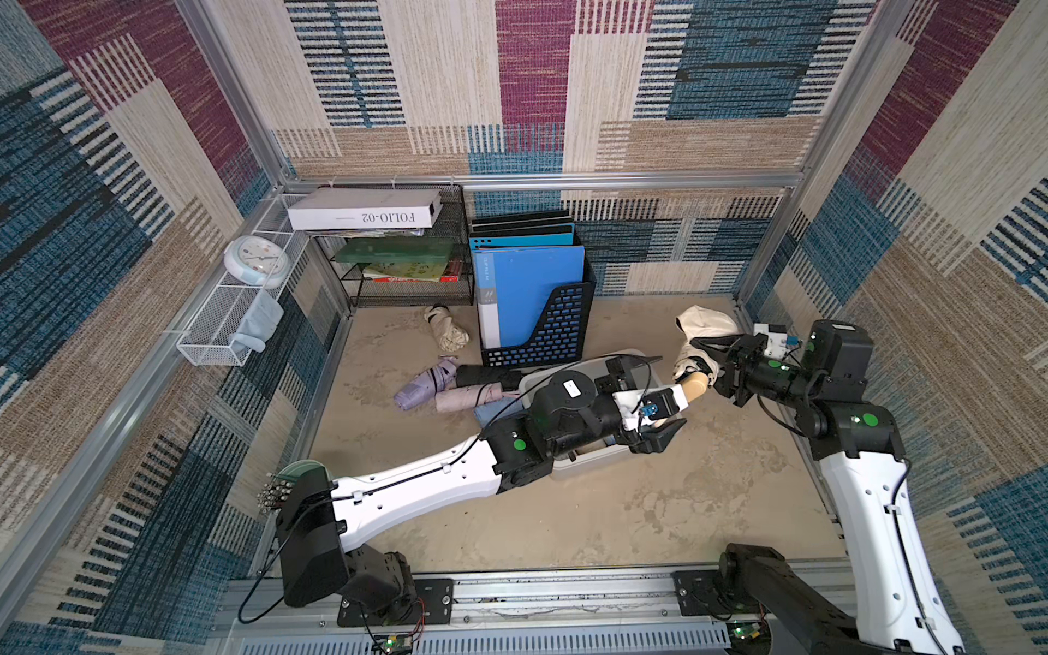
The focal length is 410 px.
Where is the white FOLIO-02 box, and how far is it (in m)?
(422, 207), 0.806 m
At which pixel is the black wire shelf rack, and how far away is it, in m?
(433, 266), 1.040 m
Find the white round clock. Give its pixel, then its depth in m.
(261, 262), 0.766 m
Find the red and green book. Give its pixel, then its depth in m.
(450, 272), 1.035 m
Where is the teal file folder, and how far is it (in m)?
(561, 234), 0.956 m
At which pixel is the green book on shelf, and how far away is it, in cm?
(365, 250), 99.4 cm
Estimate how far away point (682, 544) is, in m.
0.81
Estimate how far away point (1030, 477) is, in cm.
55.3
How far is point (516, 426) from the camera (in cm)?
53.6
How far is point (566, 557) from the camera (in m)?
0.80
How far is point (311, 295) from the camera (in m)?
1.10
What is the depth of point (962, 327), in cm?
63.3
